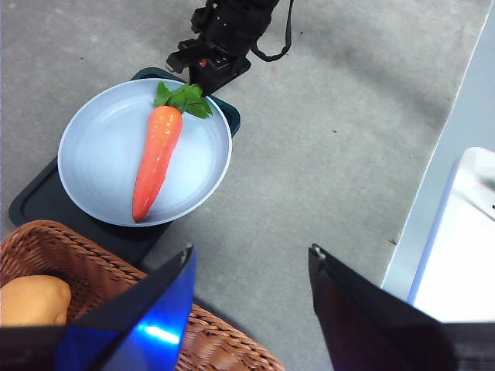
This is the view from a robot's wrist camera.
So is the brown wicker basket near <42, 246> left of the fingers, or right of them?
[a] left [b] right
[a]
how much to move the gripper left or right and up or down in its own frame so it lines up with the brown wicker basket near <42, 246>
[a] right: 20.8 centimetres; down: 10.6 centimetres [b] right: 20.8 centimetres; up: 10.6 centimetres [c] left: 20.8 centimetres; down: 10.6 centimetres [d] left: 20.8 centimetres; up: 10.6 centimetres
[c]
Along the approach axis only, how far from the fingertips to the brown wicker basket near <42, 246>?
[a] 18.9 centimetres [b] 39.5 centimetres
[a]
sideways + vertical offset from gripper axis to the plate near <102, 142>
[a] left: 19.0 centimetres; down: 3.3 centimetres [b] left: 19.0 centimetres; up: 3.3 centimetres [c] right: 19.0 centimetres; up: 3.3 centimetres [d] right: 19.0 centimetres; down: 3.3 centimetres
[a]
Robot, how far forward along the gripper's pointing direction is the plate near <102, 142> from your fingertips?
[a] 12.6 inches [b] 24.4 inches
[a]
